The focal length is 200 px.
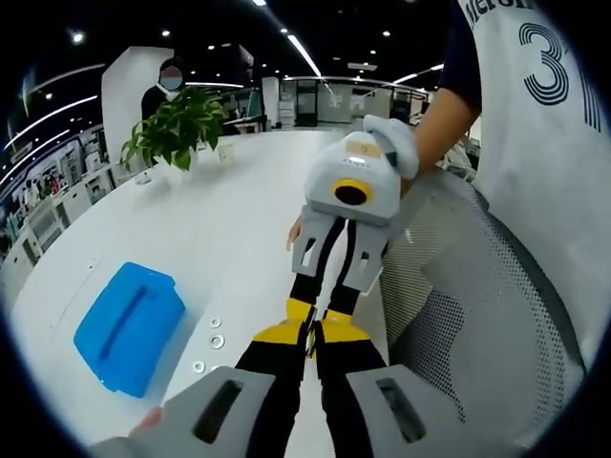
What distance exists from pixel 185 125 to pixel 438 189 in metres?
0.653

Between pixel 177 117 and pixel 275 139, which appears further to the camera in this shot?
pixel 275 139

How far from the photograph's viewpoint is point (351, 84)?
4.655 metres

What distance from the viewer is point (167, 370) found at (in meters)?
0.143

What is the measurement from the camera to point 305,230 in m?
0.181

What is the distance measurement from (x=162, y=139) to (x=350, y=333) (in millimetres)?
675

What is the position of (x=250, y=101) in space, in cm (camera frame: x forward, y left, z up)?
(146.1, 50.7, 113.1)

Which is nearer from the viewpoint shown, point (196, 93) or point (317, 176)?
point (317, 176)

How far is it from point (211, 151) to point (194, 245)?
0.964m

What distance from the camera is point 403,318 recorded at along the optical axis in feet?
0.746

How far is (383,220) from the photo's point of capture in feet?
0.521

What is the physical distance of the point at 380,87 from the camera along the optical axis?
4565 millimetres

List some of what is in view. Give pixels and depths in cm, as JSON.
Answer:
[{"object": "potted plant", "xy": [177, 129], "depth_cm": 42.5}]

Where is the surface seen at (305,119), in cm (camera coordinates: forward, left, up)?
(543.9, 9.5, 333.2)

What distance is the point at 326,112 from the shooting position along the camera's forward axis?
5.229m

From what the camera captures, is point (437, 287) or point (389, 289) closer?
point (437, 287)

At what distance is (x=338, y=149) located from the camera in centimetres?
13.0

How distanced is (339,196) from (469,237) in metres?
0.187
